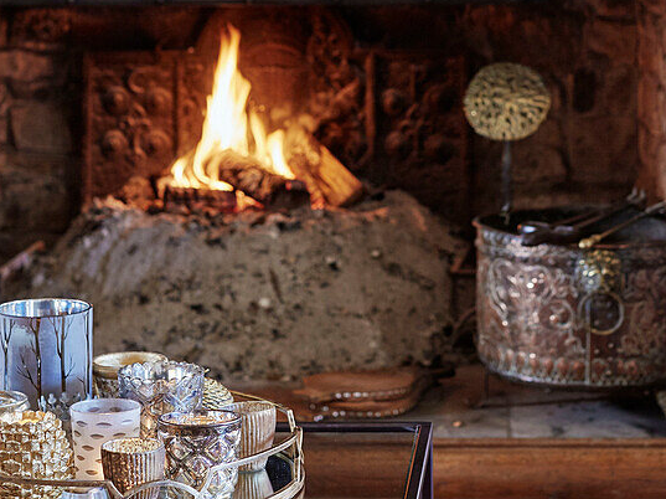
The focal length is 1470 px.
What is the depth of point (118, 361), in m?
1.809
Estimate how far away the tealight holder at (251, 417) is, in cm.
177.0
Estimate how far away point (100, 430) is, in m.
1.617
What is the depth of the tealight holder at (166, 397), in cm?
175.0
